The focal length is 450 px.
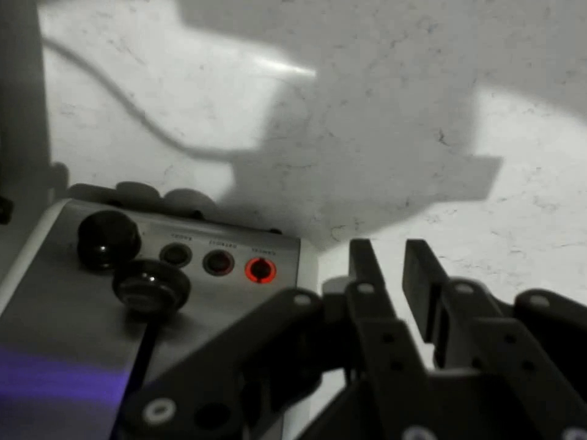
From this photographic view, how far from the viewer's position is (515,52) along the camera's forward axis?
0.186m

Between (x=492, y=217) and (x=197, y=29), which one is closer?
(x=197, y=29)

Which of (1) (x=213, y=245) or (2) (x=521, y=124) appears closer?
(2) (x=521, y=124)

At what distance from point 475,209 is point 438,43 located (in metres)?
0.109

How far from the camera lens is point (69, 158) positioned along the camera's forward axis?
0.839 feet

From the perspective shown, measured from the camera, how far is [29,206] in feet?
0.952

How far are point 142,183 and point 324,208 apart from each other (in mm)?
109

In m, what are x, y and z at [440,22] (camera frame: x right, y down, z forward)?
(0.059, -0.080, 0.179)

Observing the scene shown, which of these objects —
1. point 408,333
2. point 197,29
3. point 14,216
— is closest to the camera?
point 408,333

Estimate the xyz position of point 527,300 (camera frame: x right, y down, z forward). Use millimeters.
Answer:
(63, 22, 119)

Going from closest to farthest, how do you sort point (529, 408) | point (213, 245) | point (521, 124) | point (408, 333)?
1. point (529, 408)
2. point (408, 333)
3. point (521, 124)
4. point (213, 245)

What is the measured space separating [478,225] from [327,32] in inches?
5.92

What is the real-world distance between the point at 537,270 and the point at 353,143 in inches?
6.49

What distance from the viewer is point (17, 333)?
19.7 centimetres

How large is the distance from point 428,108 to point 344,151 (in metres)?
0.047

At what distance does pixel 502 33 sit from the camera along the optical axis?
0.591 ft

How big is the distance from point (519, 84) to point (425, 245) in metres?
0.095

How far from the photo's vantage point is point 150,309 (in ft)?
0.647

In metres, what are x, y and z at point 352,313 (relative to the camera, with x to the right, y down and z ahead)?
(0.015, 0.024, 0.113)

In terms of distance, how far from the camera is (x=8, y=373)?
0.186 meters

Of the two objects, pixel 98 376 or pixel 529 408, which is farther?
pixel 98 376

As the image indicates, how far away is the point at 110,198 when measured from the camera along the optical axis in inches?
10.97

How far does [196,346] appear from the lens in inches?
8.17
